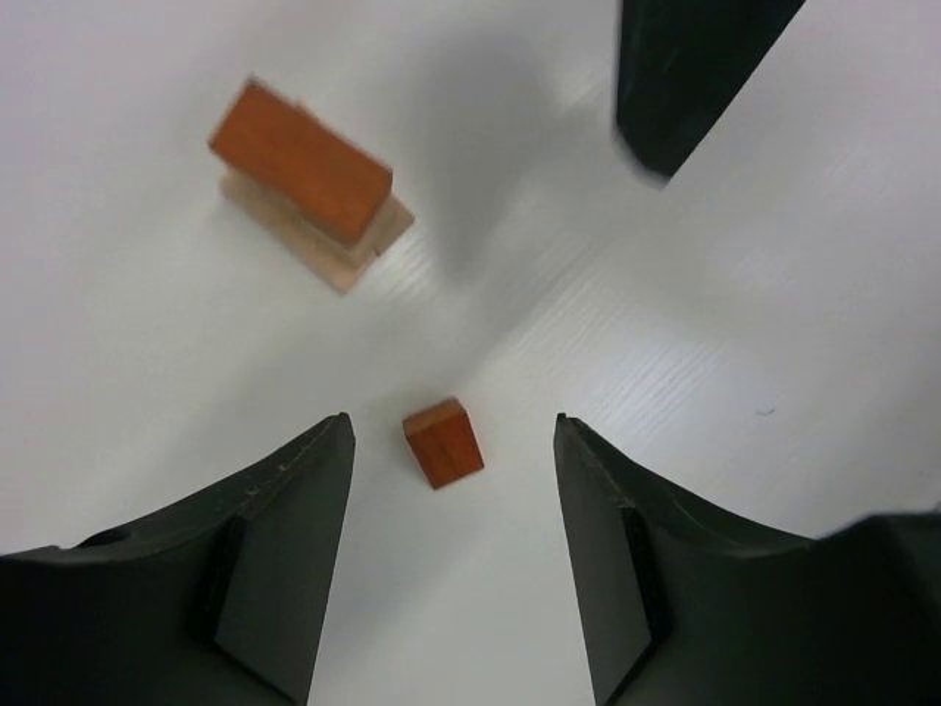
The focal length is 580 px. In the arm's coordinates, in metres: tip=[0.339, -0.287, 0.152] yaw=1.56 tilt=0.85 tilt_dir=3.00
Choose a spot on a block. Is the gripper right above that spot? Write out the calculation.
Block: at (438, 433)
Where the gripper would land: (420, 381)
Gap right in the picture ~ 0.007 m
Gap up in the picture ~ -0.022 m
Picture right, in the arm's axes = (cos(yaw), sin(yaw)) = (cos(1.56), sin(1.56)) = (0.011, 1.000)
Picture up, in the arm's axes = (-sin(yaw), cos(yaw)) = (-1.000, 0.011)
Move = gap right * picture right + gap up * picture up = 0.007 * (0.011, 1.000) + (-0.022) * (-1.000, 0.011) = (0.022, 0.007) m
New position = tip + move = (0.339, -0.287) + (0.022, 0.007) = (0.361, -0.280) m
Length of the move = sqrt(0.022**2 + 0.007**2) = 0.023 m
Lined up (within 0.02 m)? 0.023 >= 0.02, so no
